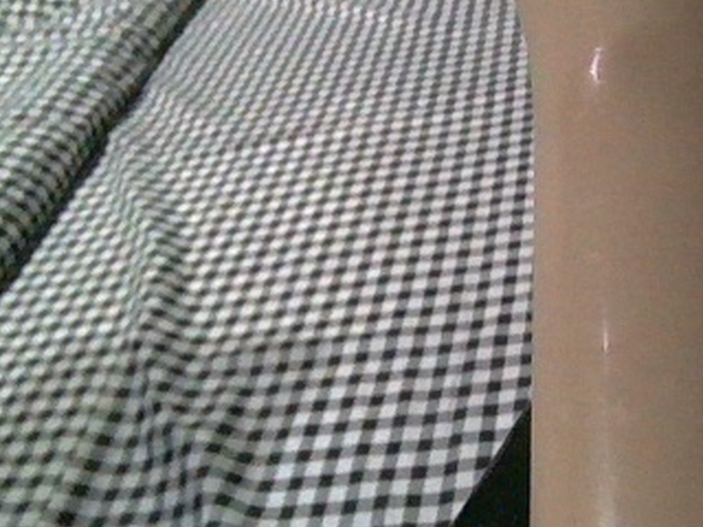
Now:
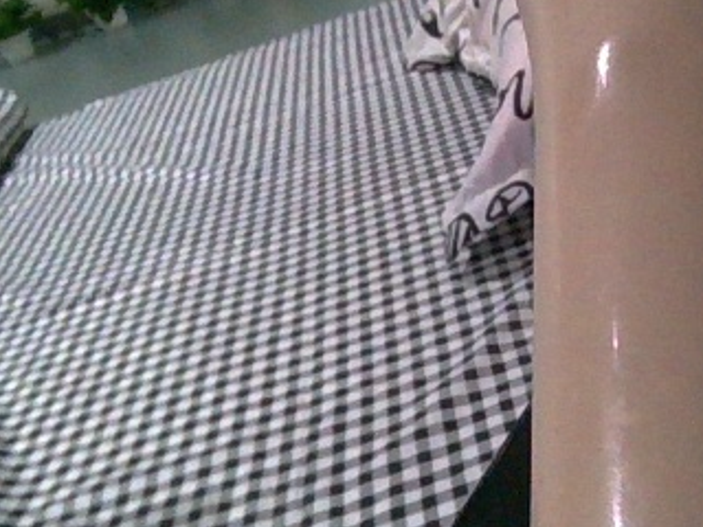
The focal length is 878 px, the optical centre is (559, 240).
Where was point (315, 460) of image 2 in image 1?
[472, 371]
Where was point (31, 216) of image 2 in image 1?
[230, 37]
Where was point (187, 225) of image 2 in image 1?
[374, 74]
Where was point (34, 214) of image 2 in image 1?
[232, 35]
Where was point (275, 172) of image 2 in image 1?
[468, 28]
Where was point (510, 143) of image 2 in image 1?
out of view
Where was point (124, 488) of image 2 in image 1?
[284, 355]
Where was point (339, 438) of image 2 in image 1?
[499, 352]
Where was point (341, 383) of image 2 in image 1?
[508, 288]
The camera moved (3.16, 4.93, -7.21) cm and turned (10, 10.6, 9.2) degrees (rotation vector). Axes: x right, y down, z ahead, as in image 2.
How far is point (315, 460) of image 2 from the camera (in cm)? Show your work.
Match in image 1: (472, 371)
Lens distortion: small
Corrected for the turn = (472, 371) rotated by (-10, -10.6, -9.2) degrees = (333, 568)
Parallax in y = 568 - 460 = 108 px
Pixels from centre = 568 - 240 = 328 px
Depth = (focal length * move down - pixels from centre * move ahead) / parallax = (878 * 4.93 - 328 * (-7.21)) / 108 = (4328.54 - (-2364.88)) / 108 = 6693.42 / 108 = 62.0 cm
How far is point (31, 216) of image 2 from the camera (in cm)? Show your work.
Match in image 1: (230, 37)
Lens distortion: small
Corrected for the turn = (230, 37) rotated by (-10, -10.6, -9.2) degrees = (19, 254)
Parallax in y = 254 - 216 = 38 px
Pixels from centre = 254 - 240 = 14 px
Depth = (focal length * move down - pixels from centre * move ahead) / parallax = (878 * 4.93 - 14 * (-7.21)) / 38 = (4328.54 - (-100.94)) / 38 = 4429.48 / 38 = 116.6 cm
